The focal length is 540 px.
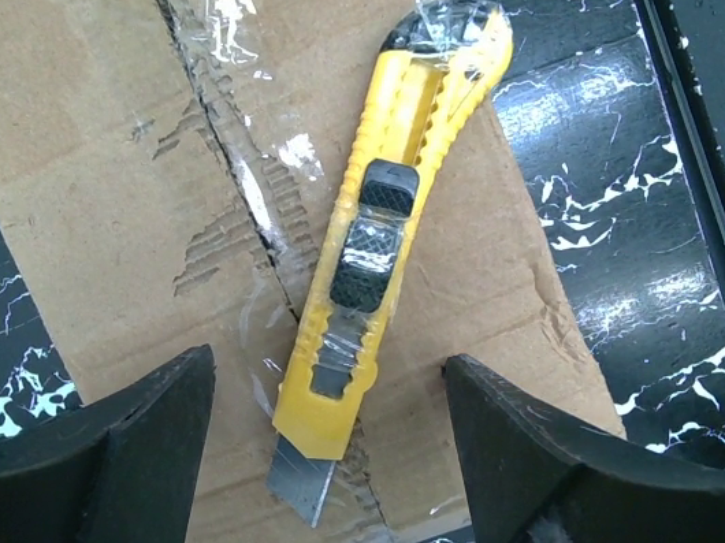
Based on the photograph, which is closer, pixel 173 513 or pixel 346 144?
pixel 173 513

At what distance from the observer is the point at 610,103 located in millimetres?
321

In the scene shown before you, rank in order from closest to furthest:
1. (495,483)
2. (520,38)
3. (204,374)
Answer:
1. (495,483)
2. (204,374)
3. (520,38)

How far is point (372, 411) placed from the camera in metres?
0.153

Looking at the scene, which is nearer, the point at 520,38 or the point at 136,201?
the point at 136,201

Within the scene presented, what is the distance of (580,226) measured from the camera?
325 millimetres

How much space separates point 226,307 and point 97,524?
0.080 meters

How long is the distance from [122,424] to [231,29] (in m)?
0.111

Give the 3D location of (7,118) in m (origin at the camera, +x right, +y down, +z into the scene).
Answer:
(-0.104, -0.045, 0.153)

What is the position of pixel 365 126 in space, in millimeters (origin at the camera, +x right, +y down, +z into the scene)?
(1, -38, 142)

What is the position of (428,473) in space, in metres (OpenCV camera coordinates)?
(0.019, 0.059, 0.153)

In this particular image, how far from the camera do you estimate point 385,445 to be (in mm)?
153

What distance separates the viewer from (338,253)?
143 mm

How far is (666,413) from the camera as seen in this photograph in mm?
329

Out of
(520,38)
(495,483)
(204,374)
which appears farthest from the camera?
(520,38)

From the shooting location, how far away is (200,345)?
0.154 meters

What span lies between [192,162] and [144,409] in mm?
78

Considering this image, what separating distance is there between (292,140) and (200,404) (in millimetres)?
76

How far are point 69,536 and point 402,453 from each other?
98 mm

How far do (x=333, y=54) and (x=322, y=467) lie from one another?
0.377 feet

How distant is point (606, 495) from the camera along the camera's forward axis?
2.62 inches

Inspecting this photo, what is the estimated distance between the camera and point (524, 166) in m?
0.324

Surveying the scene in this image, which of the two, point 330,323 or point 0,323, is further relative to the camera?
point 0,323
